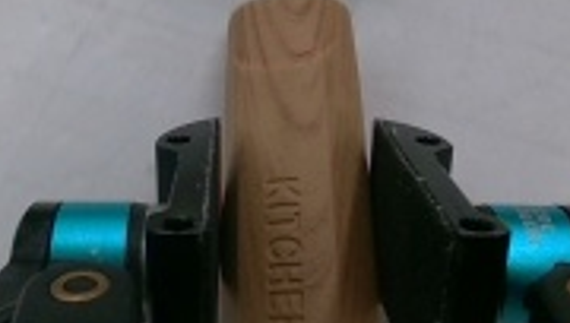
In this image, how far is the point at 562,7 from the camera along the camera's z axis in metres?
0.141

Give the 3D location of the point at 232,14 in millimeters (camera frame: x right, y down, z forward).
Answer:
(-9, -24, 113)

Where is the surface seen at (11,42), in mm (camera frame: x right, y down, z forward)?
(-55, -24, 133)

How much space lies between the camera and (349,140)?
0.321 ft

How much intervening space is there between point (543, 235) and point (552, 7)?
0.076 meters

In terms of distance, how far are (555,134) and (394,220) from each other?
0.182 ft

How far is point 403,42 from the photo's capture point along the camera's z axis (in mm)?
136

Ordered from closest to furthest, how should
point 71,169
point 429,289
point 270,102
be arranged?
1. point 429,289
2. point 270,102
3. point 71,169

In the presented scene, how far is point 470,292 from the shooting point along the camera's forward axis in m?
0.073

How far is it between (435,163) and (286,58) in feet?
0.091

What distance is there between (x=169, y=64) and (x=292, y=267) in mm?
60

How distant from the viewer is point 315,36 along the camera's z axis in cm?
10.3

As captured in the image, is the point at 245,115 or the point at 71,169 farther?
the point at 71,169

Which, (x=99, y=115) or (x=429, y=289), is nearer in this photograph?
(x=429, y=289)

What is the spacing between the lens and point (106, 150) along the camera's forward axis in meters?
0.125

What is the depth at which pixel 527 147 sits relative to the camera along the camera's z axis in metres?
0.128

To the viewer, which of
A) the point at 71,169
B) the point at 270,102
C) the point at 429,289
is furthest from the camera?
the point at 71,169

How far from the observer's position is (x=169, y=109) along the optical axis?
0.422 feet

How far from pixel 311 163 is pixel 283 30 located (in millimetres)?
22

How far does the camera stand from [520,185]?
125 millimetres

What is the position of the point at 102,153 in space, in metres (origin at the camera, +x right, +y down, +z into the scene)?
(-0.034, -0.001, 0.124)

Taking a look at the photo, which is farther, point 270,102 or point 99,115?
point 99,115

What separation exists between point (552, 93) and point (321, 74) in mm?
55
